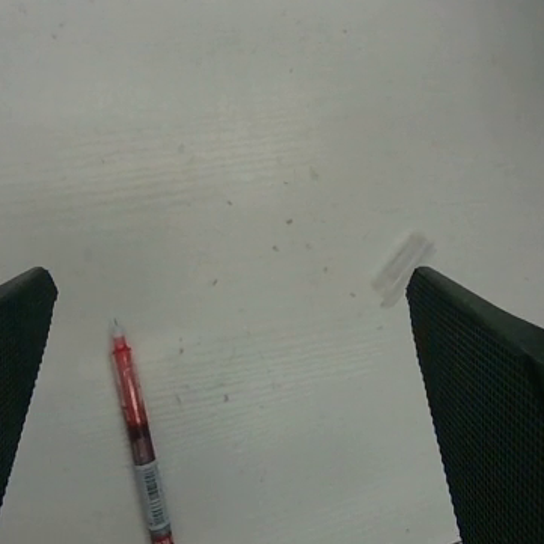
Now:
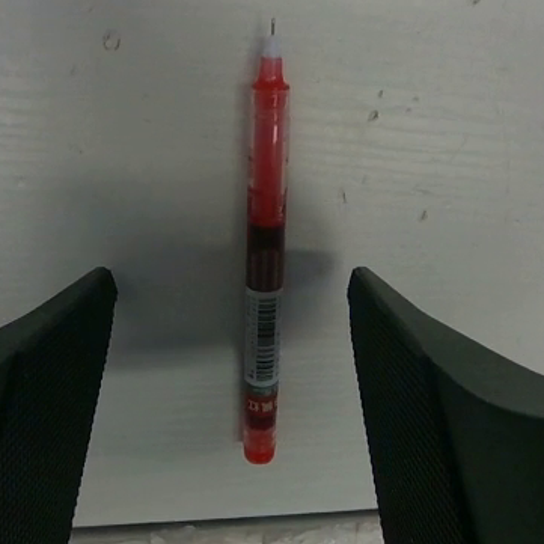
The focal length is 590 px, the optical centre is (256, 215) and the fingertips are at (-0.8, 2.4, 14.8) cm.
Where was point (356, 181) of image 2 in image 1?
[183, 388]
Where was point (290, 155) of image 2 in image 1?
[141, 383]
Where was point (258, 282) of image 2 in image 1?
[140, 460]
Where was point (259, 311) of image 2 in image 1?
[145, 477]
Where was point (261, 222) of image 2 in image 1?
[132, 423]
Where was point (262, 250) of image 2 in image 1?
[138, 439]
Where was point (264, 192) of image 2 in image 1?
[130, 406]
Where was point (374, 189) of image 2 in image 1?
[193, 389]
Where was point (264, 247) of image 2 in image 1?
[138, 437]
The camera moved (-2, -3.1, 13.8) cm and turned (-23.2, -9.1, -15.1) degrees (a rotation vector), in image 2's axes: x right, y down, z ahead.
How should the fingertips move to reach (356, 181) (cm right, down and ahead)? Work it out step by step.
In image 1: (183, 388)
Lens distortion: small
Corrected for the turn = (183, 388) rotated by (23.2, 9.1, 15.1) degrees = (268, 134)
Disparity in x = 268 - 356 = -88 px
Pixels from centre = 268 - 256 = 12 px
Depth = (focal length · move right - pixels from centre · move ahead) / disparity = (590 · (-2) - 12 · 13.8) / (-88) = (-1180 - 165.6) / (-88) = -1345.6 / (-88) = 15.3 cm
Right of the camera = (x - centre x) · depth / focal length = (356 - 256) · 15.3 / 590 = 2.6 cm
Down from the camera = (y - centre y) · depth / focal length = (181 - 215) · 15.3 / 590 = -0.9 cm
Offset = (right, down, depth) - fingertips = (2.6, -0.9, 15.3) - (-0.8, 2.4, 14.8) = (3.4, -3.3, 0.5) cm
Would the fingertips close on that exact spot? no
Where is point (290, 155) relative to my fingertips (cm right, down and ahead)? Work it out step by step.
In image 1: (141, 383)
Lens distortion: small
Corrected for the turn = (141, 383) rotated by (23.2, 9.1, 15.1) degrees = (231, 119)
Disparity in x = 231 - 290 = -59 px
Pixels from centre = 231 - 256 = -25 px
Depth = (focal length · move right - pixels from centre · move ahead) / disparity = (590 · (-2) - (-25) · 13.8) / (-59) = (-1180 - (-345)) / (-59) = -835 / (-59) = 14.2 cm
Right of the camera = (x - centre x) · depth / focal length = (290 - 256) · 14.2 / 590 = 0.8 cm
Down from the camera = (y - centre y) · depth / focal length = (155 - 215) · 14.2 / 590 = -1.4 cm
Offset = (right, down, depth) - fingertips = (0.8, -1.4, 14.2) - (-0.8, 2.4, 14.8) = (1.6, -3.8, -0.6) cm
Would the fingertips close on that exact spot? no
